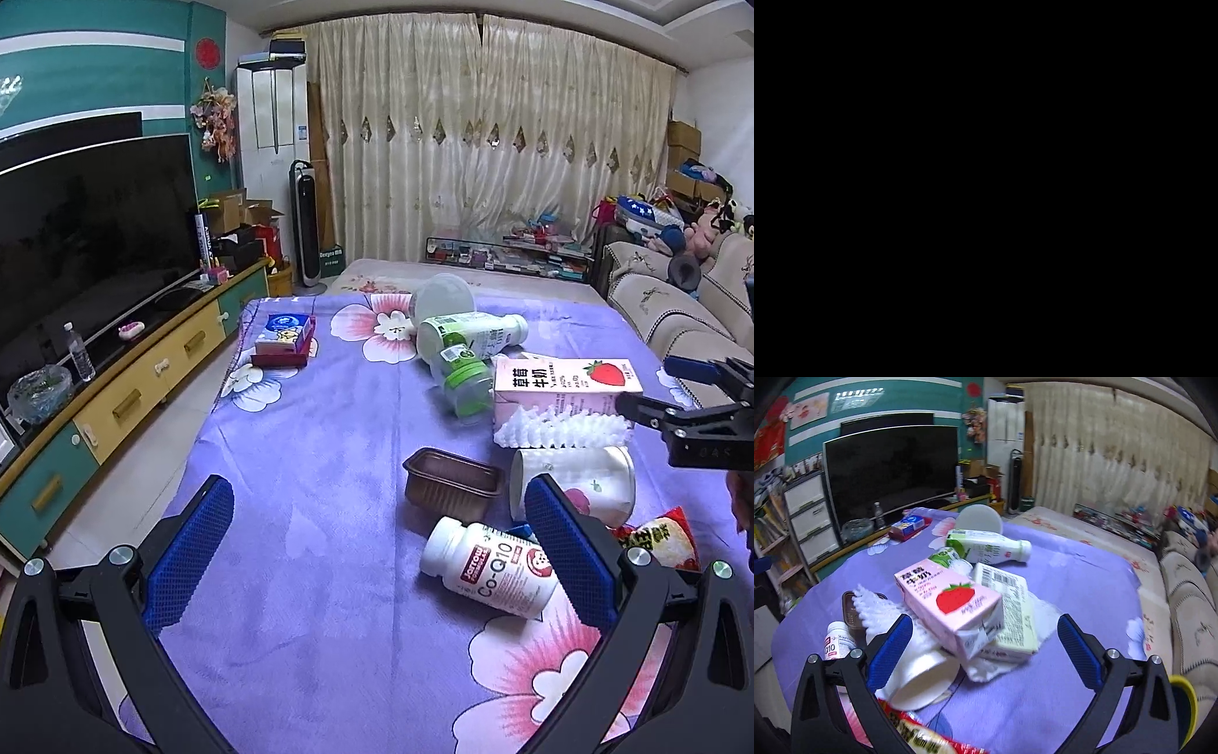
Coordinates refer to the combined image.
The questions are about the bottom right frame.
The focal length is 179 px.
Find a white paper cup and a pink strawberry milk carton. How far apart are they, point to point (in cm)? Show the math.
White paper cup: pixel (925, 679), depth ≈ 12.1 cm
Pink strawberry milk carton: pixel (951, 603), depth ≈ 12.8 cm
Gap in the image plane ≈ 7.1 cm
Depth gap = 12.8 − 12.1 = 0.7 cm
Straight-line distance = √(gap in the image plane² + depth gap²) = √(7.1² + 0.7²) = 7.1 cm
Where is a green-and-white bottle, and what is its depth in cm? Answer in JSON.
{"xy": [986, 549], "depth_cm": 30.0}
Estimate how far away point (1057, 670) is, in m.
0.167
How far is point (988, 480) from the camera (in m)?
2.109
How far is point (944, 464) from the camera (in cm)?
171.6
